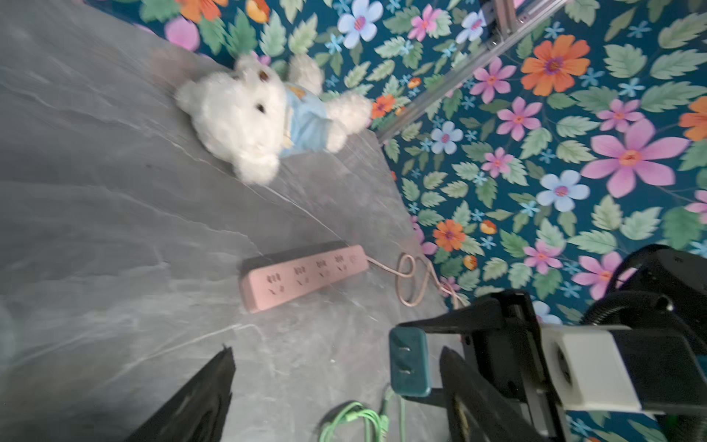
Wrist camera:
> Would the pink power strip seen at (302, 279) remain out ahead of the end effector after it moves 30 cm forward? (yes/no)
no
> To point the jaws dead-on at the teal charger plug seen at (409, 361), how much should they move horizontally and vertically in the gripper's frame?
4.7 cm to the right, 7.2 cm down
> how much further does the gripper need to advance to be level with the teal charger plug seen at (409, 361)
about 5.1 cm
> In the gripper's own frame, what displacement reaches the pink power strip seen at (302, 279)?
5.3 cm to the left, 12.2 cm down, 19.7 cm forward
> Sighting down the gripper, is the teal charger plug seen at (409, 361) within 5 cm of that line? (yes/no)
no
